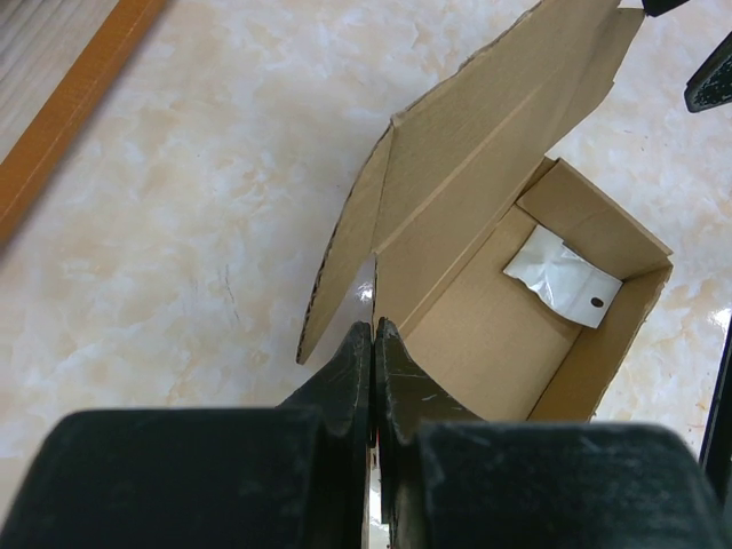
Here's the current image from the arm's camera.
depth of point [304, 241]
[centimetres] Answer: 28.1 centimetres
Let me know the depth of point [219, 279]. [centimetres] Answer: 26.4 centimetres
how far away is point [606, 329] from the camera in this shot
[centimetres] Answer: 27.4 centimetres
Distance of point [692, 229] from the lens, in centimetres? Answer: 34.0 centimetres
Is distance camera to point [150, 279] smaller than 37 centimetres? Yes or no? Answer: yes
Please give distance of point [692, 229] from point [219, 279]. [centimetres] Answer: 34.7 centimetres
